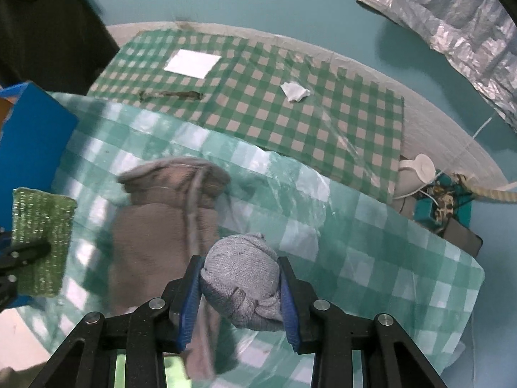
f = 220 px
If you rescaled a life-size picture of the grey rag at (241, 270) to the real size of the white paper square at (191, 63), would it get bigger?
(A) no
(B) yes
B
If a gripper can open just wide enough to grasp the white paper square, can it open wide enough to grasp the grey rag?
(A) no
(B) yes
B
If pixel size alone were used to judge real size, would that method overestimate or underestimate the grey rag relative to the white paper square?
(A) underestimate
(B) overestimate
B
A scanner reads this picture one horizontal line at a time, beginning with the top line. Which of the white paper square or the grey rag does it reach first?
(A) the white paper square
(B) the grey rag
A
